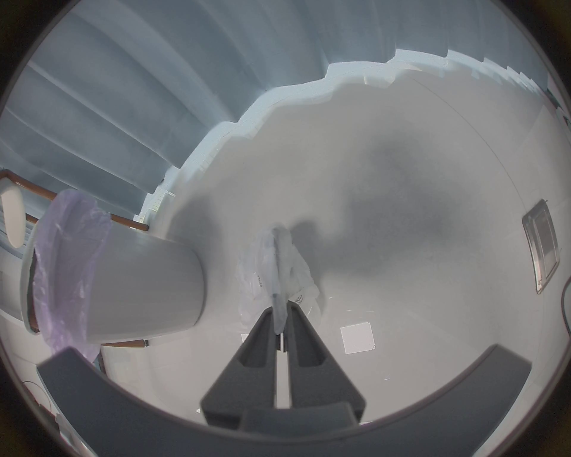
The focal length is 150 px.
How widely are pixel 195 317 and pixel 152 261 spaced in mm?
127

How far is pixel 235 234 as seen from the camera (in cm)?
25.2

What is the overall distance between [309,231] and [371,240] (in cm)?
7.5

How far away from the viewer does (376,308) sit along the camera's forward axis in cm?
13.5

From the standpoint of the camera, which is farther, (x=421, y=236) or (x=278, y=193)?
(x=278, y=193)

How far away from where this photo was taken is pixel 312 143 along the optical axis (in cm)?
23.8

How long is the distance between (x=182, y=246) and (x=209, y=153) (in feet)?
0.956

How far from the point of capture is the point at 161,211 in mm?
447

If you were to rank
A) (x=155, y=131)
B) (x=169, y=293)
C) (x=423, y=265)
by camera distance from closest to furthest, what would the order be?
1. (x=423, y=265)
2. (x=169, y=293)
3. (x=155, y=131)

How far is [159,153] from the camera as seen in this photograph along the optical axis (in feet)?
1.068

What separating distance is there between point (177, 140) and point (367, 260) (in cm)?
51.3

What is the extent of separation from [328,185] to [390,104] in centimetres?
20.6

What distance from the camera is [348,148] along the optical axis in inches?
8.05

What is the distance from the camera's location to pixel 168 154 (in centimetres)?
34.1

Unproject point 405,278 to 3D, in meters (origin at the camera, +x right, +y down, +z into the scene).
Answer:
(0.126, 0.050, 0.131)

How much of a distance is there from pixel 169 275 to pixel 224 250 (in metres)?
0.099

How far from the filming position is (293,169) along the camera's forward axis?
23.8 centimetres

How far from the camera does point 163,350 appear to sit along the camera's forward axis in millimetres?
262

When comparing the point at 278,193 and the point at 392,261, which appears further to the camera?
the point at 278,193

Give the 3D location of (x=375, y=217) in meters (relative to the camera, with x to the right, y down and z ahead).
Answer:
(0.106, -0.014, 0.163)

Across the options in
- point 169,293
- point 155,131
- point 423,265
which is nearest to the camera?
point 423,265

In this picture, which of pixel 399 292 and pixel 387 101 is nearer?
pixel 399 292

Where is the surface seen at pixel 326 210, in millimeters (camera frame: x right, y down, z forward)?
(54, -24, 193)
